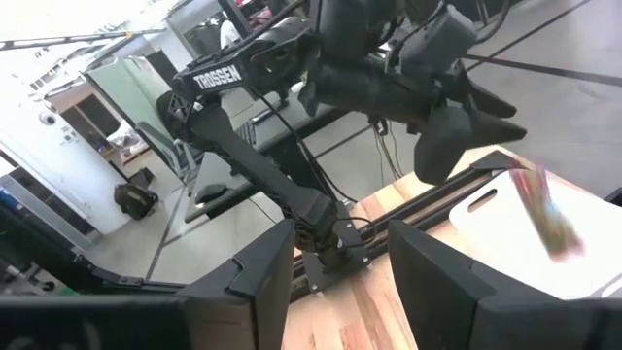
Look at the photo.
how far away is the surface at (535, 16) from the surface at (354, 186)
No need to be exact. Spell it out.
nine feet

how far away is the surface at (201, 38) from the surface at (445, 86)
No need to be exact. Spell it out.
fourteen feet

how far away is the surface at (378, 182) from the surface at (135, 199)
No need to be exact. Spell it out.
eleven feet

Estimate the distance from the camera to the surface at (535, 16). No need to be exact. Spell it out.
ten feet

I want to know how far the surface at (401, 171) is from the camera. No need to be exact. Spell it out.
seven feet

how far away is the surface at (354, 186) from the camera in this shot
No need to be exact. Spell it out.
seven feet

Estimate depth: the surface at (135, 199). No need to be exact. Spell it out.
thirteen feet

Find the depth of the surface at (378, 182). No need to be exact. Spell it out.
seven feet

